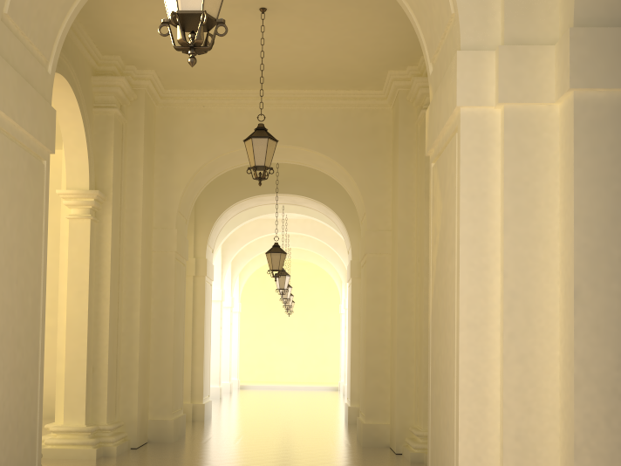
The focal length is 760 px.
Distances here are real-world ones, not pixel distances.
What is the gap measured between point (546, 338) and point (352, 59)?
8455 mm

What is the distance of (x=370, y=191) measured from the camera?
1454 centimetres

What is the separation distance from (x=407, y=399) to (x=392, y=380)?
645 mm

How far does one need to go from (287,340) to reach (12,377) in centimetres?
3458

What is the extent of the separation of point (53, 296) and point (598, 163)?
15738 mm

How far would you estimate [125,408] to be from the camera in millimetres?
12895

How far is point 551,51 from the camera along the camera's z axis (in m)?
5.89

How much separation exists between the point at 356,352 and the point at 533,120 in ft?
43.4

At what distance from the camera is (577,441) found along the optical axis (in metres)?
5.19

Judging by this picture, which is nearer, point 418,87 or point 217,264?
point 418,87

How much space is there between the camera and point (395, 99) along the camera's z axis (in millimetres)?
14316

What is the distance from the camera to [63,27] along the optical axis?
7.40 m

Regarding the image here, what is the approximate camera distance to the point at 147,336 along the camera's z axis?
1382 centimetres

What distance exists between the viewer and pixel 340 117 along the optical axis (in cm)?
1476

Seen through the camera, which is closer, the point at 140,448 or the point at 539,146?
the point at 539,146

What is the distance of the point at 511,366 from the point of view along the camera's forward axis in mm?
5561

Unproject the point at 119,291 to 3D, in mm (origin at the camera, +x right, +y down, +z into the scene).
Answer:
(-3298, 995, 13004)

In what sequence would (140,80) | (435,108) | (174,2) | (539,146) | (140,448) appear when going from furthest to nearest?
1. (140,80)
2. (140,448)
3. (435,108)
4. (539,146)
5. (174,2)

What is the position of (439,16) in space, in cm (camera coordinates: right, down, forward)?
(107, -179, 667)

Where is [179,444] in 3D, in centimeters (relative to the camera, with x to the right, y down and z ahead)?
(-239, 384, 1350)

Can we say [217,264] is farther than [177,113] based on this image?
Yes

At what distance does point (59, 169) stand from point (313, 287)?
23.2 meters

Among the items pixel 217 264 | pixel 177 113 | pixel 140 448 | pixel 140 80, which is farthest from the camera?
pixel 217 264
